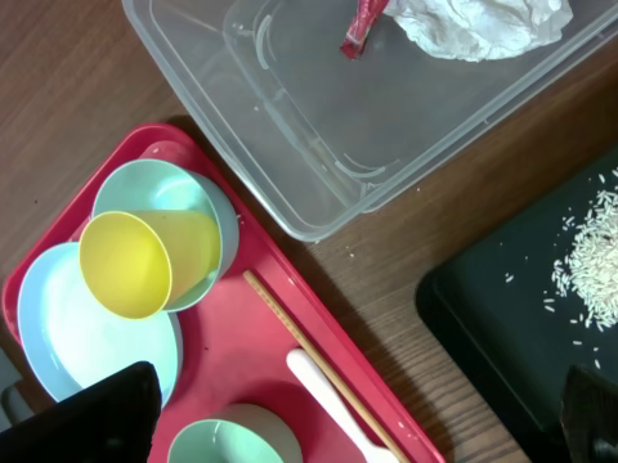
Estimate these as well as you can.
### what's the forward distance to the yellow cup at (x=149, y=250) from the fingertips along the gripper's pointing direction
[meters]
The yellow cup at (x=149, y=250) is 0.198 meters ahead.

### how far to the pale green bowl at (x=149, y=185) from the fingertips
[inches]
Distance is 12.3 inches.

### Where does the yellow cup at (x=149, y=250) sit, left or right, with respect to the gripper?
left

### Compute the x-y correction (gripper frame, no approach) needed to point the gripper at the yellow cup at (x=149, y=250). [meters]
You'd move 0.154 meters left and 0.068 meters down.

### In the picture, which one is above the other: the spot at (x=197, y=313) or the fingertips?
The spot at (x=197, y=313) appears above the fingertips in the picture.

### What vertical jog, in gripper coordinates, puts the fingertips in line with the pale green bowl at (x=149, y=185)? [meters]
It's 0.038 meters down.

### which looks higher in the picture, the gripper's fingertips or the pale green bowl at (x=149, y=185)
The pale green bowl at (x=149, y=185) is higher in the picture.

